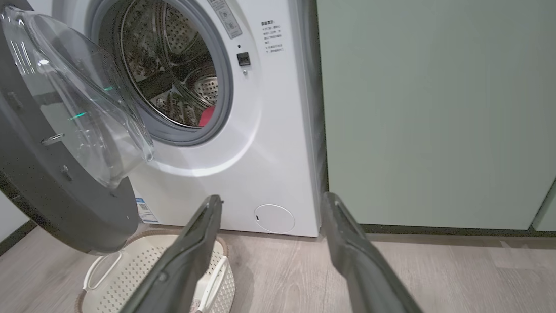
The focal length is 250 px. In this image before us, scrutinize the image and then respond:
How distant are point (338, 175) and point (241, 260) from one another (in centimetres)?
36.2

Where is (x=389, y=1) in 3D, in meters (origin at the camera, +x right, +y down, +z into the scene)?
(0.158, -0.221, 0.355)

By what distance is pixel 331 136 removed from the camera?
0.493 meters

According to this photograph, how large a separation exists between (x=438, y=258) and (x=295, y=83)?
0.538 meters

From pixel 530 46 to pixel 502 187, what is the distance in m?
0.265

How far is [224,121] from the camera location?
21.71 inches

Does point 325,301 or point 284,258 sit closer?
point 325,301

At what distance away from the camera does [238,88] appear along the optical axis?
1.614 ft

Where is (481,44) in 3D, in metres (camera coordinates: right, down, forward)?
(0.298, -0.163, 0.362)

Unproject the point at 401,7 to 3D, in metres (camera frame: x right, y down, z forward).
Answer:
(0.177, -0.213, 0.357)

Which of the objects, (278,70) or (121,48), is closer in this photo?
(278,70)

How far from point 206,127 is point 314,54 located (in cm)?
28.3

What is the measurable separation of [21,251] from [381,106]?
53.11 inches

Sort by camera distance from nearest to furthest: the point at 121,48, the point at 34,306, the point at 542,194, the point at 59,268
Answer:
the point at 542,194, the point at 121,48, the point at 34,306, the point at 59,268

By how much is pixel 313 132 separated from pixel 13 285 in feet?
3.581

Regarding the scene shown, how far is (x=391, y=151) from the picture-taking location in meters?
0.486

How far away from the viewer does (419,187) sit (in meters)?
0.519

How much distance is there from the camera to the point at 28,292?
0.696 meters

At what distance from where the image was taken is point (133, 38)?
2.292 feet

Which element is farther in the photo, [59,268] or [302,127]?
[59,268]

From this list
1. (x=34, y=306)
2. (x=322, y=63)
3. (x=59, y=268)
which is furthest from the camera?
(x=59, y=268)

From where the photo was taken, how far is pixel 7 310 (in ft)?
2.118

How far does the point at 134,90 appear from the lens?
623mm
